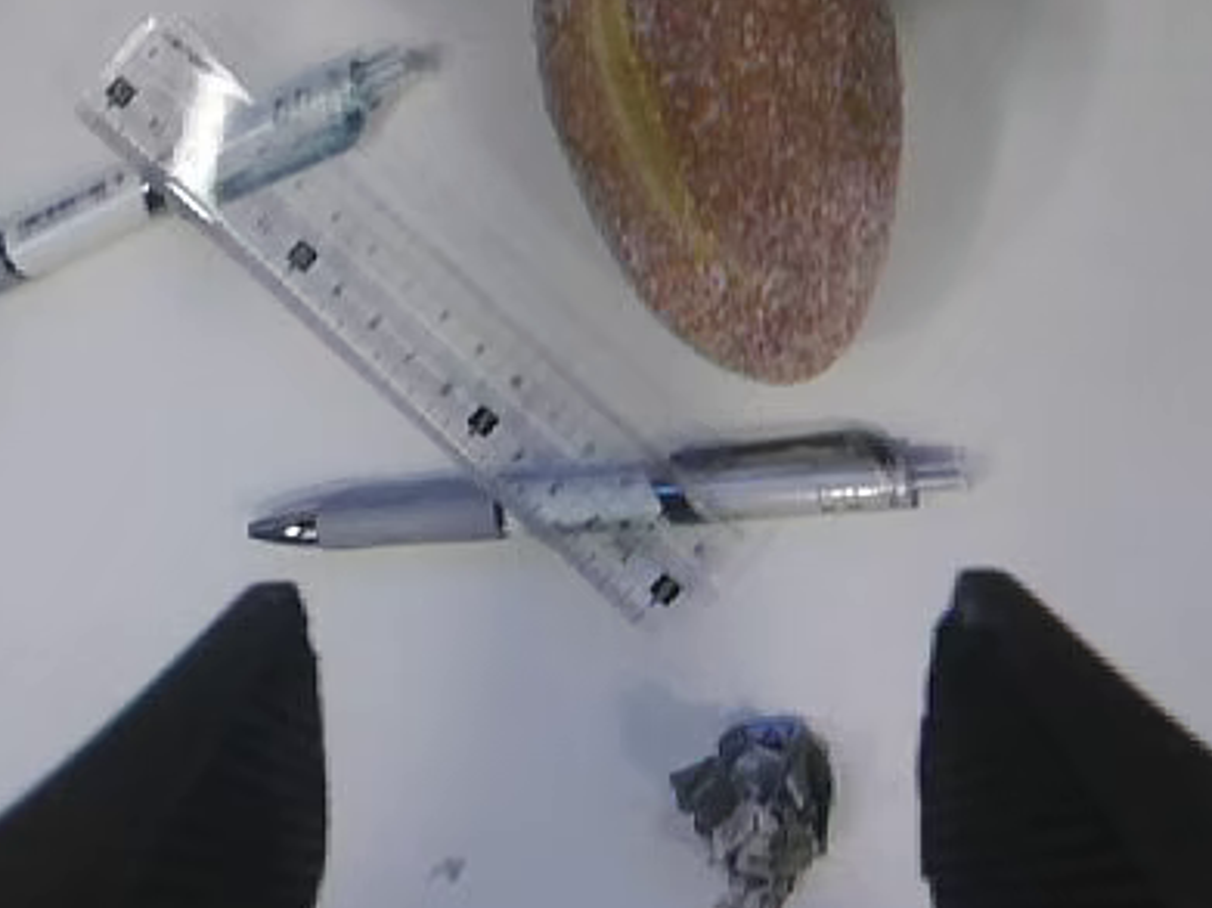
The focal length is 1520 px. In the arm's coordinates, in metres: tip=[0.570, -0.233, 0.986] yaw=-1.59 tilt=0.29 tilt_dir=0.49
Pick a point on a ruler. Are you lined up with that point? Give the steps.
Ruler: pixel (404, 317)
Going straight down, the gripper lands at: (717, 299)
Gap right in the picture ≈ -0.065 m
Gap up in the picture ≈ -0.011 m
Picture right, in the arm's axes = (cos(yaw), sin(yaw)) = (cos(-1.59), sin(-1.59)) = (-0.019, -1.000)
Picture up, in the arm's axes = (-sin(yaw), cos(yaw)) = (1.000, -0.019)
Move = gap right × picture right + gap up × picture up = -0.065 × (-0.019, -1.000) + (-0.011) × (1.000, -0.019) = (-0.010, 0.065) m
New position = tip + move = (0.570, -0.233) + (-0.010, 0.065) = (0.560, -0.168) m
Distance to move = √((-0.010)² + 0.065²) = 0.066 m
Lined up (within 0.02 m)? 0.066 ≥ 0.02, so no
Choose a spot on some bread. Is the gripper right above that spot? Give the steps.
Bread: pixel (717, 48)
Going straight down, the gripper lands at: (717, 299)
Gap right in the picture ≈ 0.001 m
Gap up in the picture ≈ 0.043 m
Picture right, in the arm's axes = (cos(yaw), sin(yaw)) = (cos(-1.59), sin(-1.59)) = (-0.019, -1.000)
Picture up, in the arm's axes = (-sin(yaw), cos(yaw)) = (1.000, -0.019)
Move = gap right × picture right + gap up × picture up = 0.001 × (-0.019, -1.000) + 0.043 × (1.000, -0.019) = (0.043, -0.002) m
New position = tip + move = (0.570, -0.233) + (0.043, -0.002) = (0.613, -0.235) m
Distance to move = √(0.043² + (-0.002)²) = 0.043 m
Lined up (within 0.02 m)? 0.043 ≥ 0.02, so no
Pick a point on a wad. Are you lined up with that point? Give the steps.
Wad: pixel (757, 819)
Going straight down, the gripper lands at: (717, 299)
Gap right in the picture ≈ 0.009 m
Gap up in the picture ≈ -0.103 m
Picture right, in the arm's axes = (cos(yaw), sin(yaw)) = (cos(-1.59), sin(-1.59)) = (-0.019, -1.000)
Picture up, in the arm's axes = (-sin(yaw), cos(yaw)) = (1.000, -0.019)
Move = gap right × picture right + gap up × picture up = 0.009 × (-0.019, -1.000) + (-0.103) × (1.000, -0.019) = (-0.103, -0.007) m
New position = tip + move = (0.570, -0.233) + (-0.103, -0.007) = (0.467, -0.240) m
Distance to move = √((-0.103)² + (-0.007)²) = 0.103 m
Lined up (within 0.02 m)? 0.103 ≥ 0.02, so no
